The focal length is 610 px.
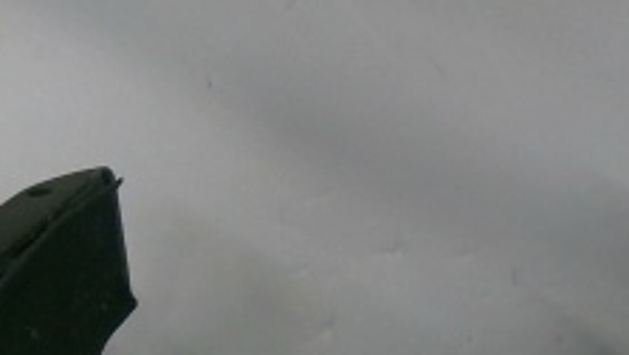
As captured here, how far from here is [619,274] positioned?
0.360ft

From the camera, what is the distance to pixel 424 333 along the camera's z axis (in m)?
0.107

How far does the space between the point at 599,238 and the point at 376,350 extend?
48 millimetres

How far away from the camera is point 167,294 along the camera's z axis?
0.114 m

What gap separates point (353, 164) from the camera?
126mm

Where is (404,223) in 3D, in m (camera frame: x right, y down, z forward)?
(0.018, 0.009, 0.118)

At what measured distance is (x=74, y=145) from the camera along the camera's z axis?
0.132 m

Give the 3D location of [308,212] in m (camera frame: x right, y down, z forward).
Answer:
(-0.001, 0.007, 0.121)

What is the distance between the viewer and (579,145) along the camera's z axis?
0.124m

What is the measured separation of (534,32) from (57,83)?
109 mm

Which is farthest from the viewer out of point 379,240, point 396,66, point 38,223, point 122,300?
point 396,66

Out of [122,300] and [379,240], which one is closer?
[122,300]

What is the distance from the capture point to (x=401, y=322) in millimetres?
108

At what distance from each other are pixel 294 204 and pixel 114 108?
0.046 meters

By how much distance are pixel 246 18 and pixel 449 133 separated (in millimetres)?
57

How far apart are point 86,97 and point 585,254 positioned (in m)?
0.109

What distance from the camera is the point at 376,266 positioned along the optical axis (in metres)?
0.114

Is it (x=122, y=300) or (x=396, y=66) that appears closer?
(x=122, y=300)

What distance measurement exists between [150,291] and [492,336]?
0.062 metres

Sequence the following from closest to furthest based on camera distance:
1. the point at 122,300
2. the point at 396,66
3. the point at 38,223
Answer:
the point at 38,223
the point at 122,300
the point at 396,66

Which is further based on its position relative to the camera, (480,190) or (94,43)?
(94,43)

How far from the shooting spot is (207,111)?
135 millimetres

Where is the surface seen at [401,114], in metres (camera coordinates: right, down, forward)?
(0.019, -0.014, 0.131)
